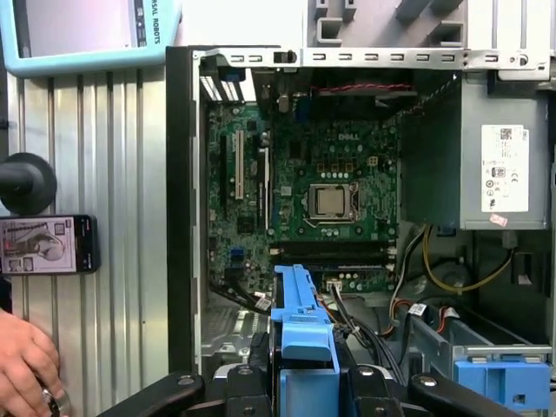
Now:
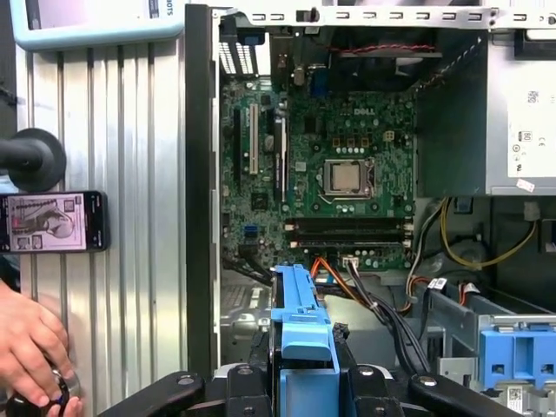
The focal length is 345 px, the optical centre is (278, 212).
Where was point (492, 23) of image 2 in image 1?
[464, 63]
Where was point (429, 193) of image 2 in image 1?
[412, 217]
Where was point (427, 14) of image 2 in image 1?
[402, 55]
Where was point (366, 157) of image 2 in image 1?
[350, 182]
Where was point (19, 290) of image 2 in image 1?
[11, 311]
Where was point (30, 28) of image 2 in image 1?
[21, 56]
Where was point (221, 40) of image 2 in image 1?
[205, 75]
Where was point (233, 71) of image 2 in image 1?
[219, 98]
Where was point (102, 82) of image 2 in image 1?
[92, 107]
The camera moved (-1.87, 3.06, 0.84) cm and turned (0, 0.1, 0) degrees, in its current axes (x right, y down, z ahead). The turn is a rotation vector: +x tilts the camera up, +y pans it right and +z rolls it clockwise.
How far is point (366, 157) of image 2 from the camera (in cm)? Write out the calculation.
Match in image 1: (350, 182)
Lens distortion: small
Without the rotation = (350, 182) rotated by (0, -0.1, 0) degrees = (349, 182)
Shift in y = 182 - 157 = 25 px
Pixels from centre = 182 - 212 = -30 px
Depth = (focal length × move down - pixels from centre × move ahead) / shift = (345 × 3.06 - (-30) × 0.84) / 25 = (1055.7 - (-25.2)) / 25 = 1080.9 / 25 = 43.2 cm
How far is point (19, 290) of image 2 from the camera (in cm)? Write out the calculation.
Match in image 1: (11, 311)
Lens distortion: small
Without the rotation = (11, 311) rotated by (0, -0.1, 0) degrees = (10, 311)
Shift in y = 311 - 290 = 21 px
Pixels from centre = 311 - 212 = 99 px
Depth = (focal length × move down - pixels from centre × move ahead) / shift = (345 × 3.06 - 99 × 0.84) / 21 = (1055.7 - 83.16) / 21 = 972.54 / 21 = 46.3 cm
